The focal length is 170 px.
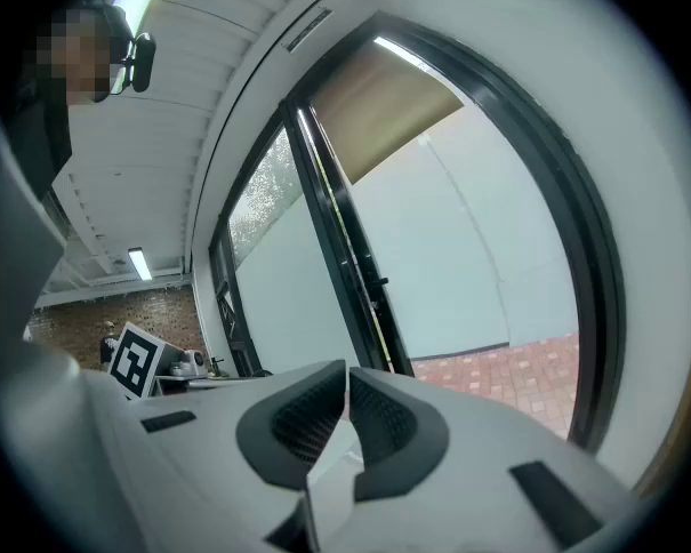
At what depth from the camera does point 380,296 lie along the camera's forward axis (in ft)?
2.316

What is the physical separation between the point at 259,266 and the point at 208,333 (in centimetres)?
226.5

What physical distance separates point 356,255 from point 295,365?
1059 mm

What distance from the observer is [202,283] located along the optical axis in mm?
2544

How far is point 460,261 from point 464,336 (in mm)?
268

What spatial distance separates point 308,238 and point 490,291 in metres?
0.884

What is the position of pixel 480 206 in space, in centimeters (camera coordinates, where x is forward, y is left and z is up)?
(43.9, -42.7, 22.5)

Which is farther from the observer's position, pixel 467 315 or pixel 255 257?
pixel 255 257

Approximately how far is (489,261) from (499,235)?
0.279ft

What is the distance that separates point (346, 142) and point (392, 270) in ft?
2.101

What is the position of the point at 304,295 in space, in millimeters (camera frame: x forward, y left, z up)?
(1053, 258, -118)

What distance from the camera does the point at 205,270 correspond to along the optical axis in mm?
2588

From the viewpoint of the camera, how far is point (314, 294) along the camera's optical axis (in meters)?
0.983

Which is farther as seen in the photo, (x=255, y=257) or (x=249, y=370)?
(x=249, y=370)

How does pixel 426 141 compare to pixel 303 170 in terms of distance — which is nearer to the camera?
pixel 426 141

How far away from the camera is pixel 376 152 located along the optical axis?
2.055 feet

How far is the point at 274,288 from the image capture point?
50.62 inches

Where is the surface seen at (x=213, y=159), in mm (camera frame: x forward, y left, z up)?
(1148, 1200, 1065)

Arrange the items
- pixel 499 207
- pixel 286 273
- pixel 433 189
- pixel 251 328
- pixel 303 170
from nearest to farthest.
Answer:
pixel 499 207 < pixel 433 189 < pixel 303 170 < pixel 286 273 < pixel 251 328

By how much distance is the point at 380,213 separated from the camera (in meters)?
0.675

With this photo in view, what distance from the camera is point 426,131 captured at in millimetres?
493

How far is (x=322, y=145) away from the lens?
0.785m

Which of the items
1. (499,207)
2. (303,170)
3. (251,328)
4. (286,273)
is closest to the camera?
(499,207)
